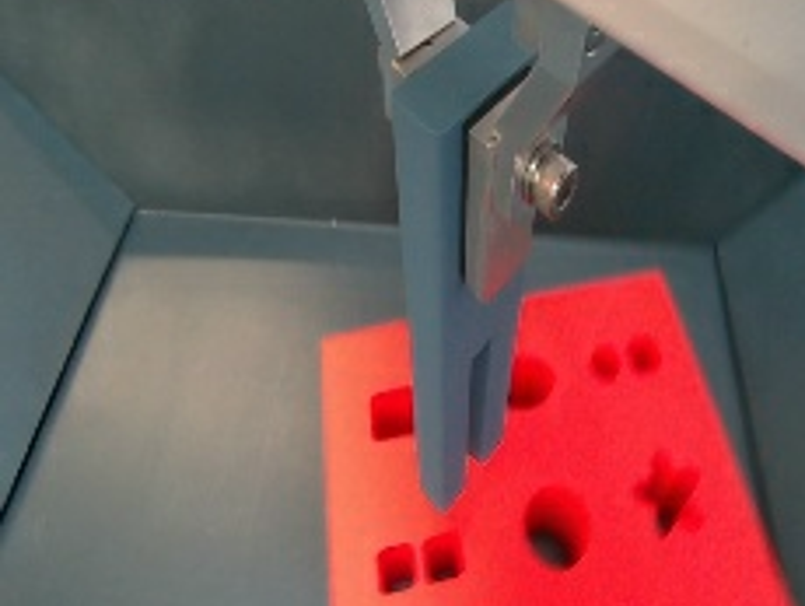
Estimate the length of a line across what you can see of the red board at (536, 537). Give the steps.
Real size ≈ 23.3 cm
Edge pixels: (329, 545), (762, 529)
Apparent size = sqrt((762 - 329)^2 + (545 - 529)^2) = 433 px
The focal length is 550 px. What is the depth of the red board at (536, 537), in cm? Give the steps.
Distance = focal length * real size / apparent size = 550 * 23.3 / 433 = 29.6 cm
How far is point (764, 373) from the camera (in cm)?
37.1
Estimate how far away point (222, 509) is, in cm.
35.5
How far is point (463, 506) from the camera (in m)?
0.301
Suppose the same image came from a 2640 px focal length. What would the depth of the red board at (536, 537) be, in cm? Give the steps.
Distance = focal length * real size / apparent size = 2640 * 23.3 / 433 = 142.1 cm
